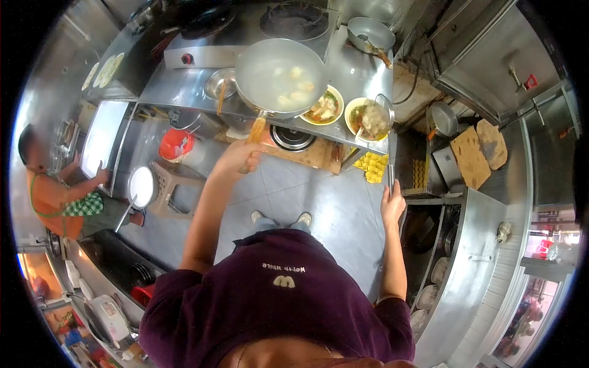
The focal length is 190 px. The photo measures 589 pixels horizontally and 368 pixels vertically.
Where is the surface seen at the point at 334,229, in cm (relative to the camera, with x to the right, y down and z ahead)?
(26.4, 35.8, 139.1)

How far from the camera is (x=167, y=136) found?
116.6 centimetres

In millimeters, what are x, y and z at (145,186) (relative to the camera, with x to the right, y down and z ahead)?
(-919, 21, 853)

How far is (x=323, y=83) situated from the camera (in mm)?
477

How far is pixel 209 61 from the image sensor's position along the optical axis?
2.174 feet

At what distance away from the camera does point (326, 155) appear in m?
1.194

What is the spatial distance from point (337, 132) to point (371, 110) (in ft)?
0.517

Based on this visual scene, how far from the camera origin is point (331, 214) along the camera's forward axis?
1.412 metres

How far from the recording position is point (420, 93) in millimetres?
912

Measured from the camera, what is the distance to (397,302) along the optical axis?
0.895 feet

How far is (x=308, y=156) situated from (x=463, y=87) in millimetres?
955

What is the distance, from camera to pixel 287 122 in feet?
2.204

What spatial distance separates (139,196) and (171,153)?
1.574 ft

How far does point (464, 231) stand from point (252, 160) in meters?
0.889

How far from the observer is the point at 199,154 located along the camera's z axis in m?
1.350

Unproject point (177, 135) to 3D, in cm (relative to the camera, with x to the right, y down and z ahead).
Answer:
(-99.4, -38.6, 127.8)

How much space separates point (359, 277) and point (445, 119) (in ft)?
4.388
